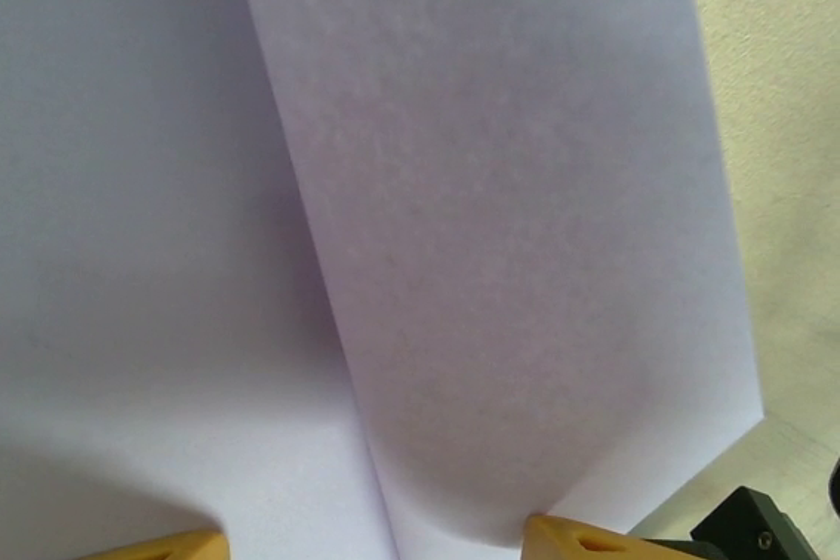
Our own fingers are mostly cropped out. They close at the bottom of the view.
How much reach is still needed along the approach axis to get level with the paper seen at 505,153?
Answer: 9 millimetres
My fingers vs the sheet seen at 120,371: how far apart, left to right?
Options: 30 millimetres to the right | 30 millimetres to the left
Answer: 30 millimetres to the left
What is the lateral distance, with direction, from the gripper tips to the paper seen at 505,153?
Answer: 18 millimetres to the right
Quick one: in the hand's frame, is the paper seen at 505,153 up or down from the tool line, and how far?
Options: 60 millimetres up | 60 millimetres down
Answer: 60 millimetres up
